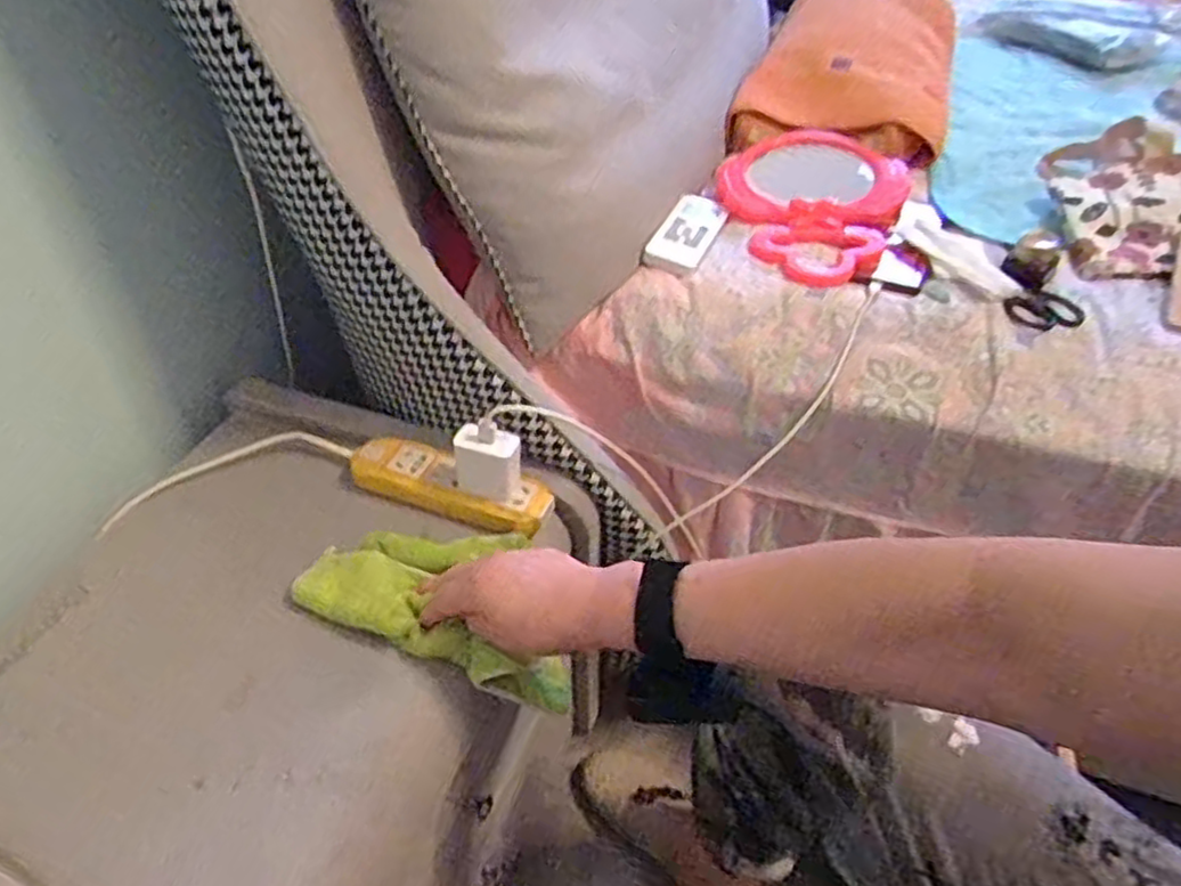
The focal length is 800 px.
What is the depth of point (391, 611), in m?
0.591
